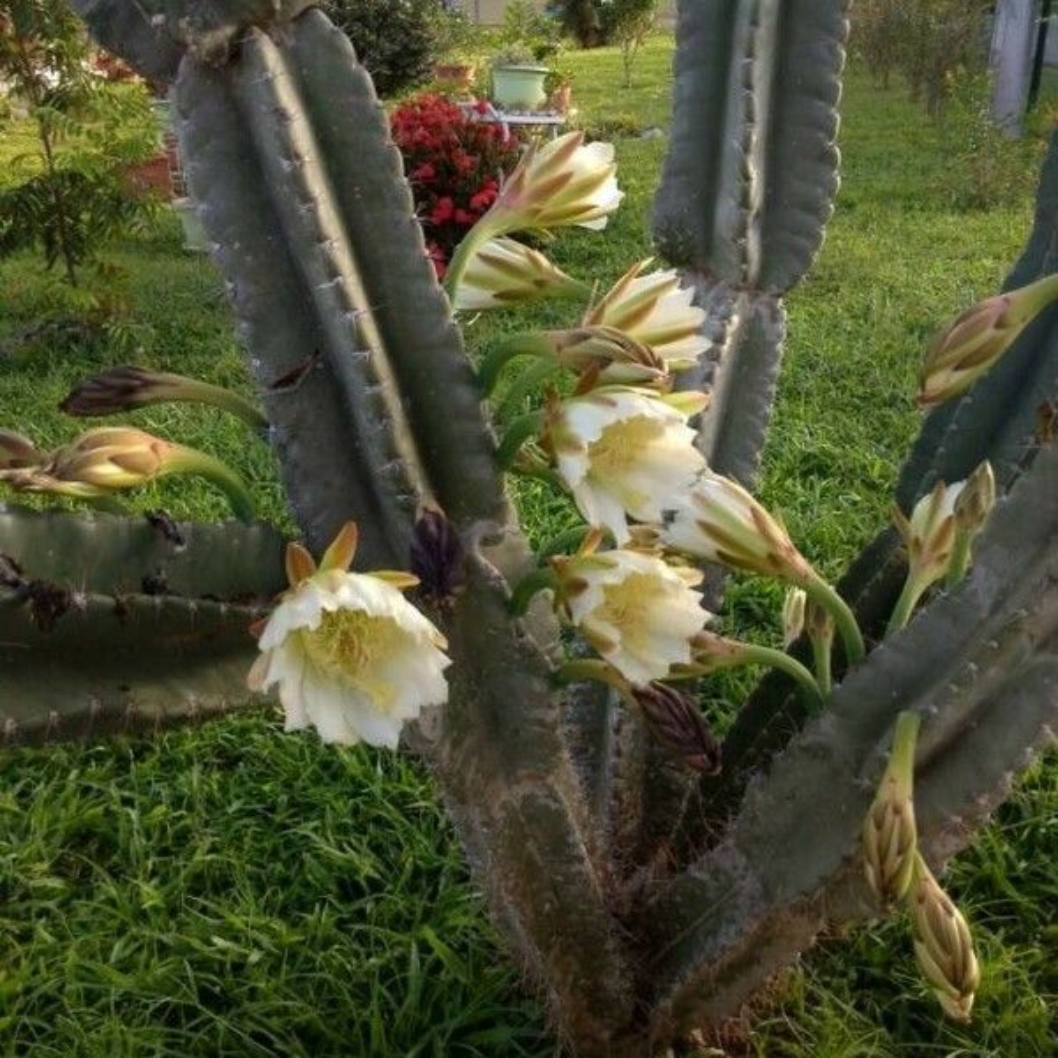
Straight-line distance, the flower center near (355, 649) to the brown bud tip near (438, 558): 12 centimeters.
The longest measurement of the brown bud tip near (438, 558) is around 8 centimeters.
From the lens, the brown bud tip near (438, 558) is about 160 centimeters away.
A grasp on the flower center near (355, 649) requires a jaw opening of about 6 centimeters.
